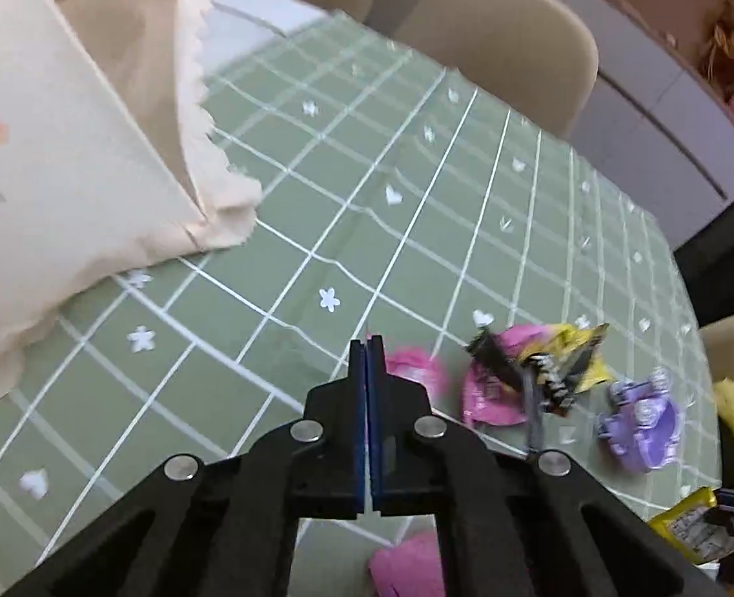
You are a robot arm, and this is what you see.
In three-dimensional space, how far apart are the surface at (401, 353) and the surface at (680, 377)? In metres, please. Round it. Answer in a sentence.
In the real scene, the surface at (401, 353) and the surface at (680, 377) are separated by 0.33 metres, point to point.
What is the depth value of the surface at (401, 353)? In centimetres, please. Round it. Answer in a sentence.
From the viewpoint of this photo, the surface at (401, 353) is 22 centimetres away.
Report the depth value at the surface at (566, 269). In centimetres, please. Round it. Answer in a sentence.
The camera sees the surface at (566, 269) at a depth of 32 centimetres.
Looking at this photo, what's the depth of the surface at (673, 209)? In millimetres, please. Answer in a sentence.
Along the camera's viewing axis, the surface at (673, 209) is 951 millimetres out.
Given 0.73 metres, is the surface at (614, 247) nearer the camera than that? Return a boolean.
True
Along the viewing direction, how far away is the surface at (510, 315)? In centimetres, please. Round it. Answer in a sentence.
The surface at (510, 315) lies at roughly 27 centimetres from the camera.
